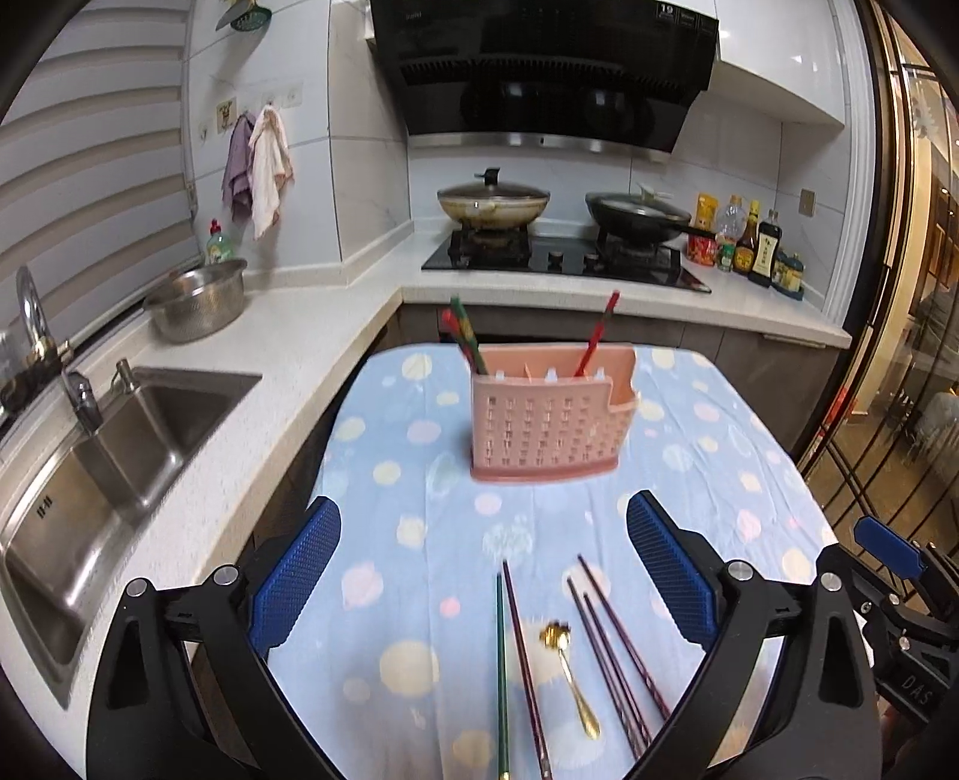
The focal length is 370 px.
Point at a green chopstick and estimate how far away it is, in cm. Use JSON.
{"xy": [501, 629], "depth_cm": 27.8}
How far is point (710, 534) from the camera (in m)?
0.345
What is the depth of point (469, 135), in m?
1.008
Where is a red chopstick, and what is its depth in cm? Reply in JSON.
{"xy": [611, 304], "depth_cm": 37.8}
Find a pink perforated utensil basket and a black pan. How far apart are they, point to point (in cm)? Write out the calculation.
Pink perforated utensil basket: pixel (537, 429), depth ≈ 37.6 cm
Black pan: pixel (644, 220), depth ≈ 82.5 cm
Gap in the image plane ≈ 60.8 cm
Depth gap = 82.5 - 37.6 = 44.9 cm
Distance = √(gap in the image plane² + depth gap²) = √(60.8² + 44.9²) = 75.6 cm
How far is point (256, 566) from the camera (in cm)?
7.0
